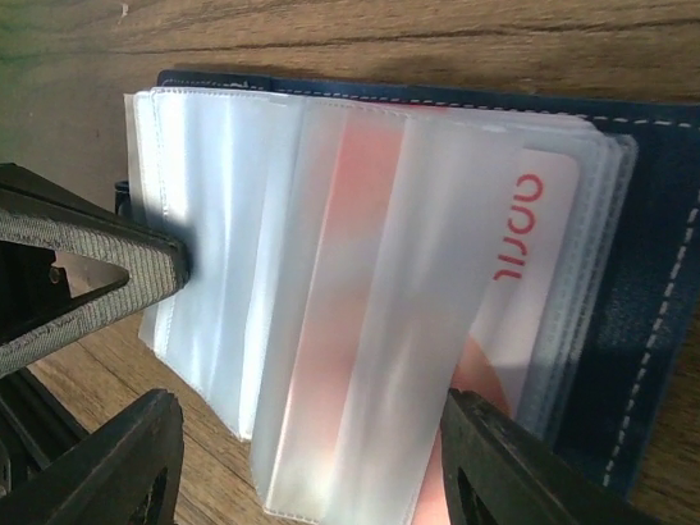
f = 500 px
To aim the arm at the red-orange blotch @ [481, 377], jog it 3 centimetres to the right and 1 centimetre up.
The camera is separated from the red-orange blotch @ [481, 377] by 9 centimetres.
